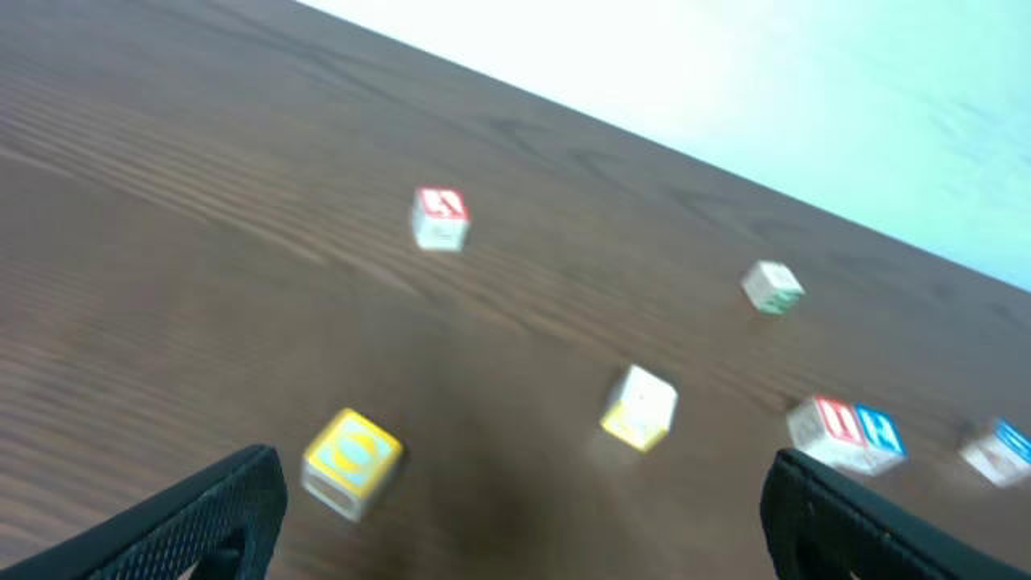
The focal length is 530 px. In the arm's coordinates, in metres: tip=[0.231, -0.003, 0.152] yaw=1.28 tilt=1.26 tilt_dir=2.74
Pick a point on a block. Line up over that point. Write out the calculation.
Block: pixel (351, 453)
Spot straight below the gripper: below the image
Gap right in the image ≈ -0.029 m
Gap up in the image ≈ 0.064 m
Image right, in the arm's axes = (cos(yaw), sin(yaw)) = (cos(1.28), sin(1.28)) = (0.287, 0.958)
Image up, in the arm's axes = (-sin(yaw), cos(yaw)) = (-0.958, 0.287)
Move = gap right * image right + gap up * image up = -0.029 * (0.287, 0.958) + 0.064 * (-0.958, 0.287) = (-0.070, -0.009) m
Goal = tip + move = (0.231, -0.003) + (-0.070, -0.009) = (0.161, -0.012) m
Distance to move = sqrt((-0.070)^2 + (-0.009)^2) = 0.071 m
Lined up before the move (within 0.02 m)? 0.071 >= 0.02, so no
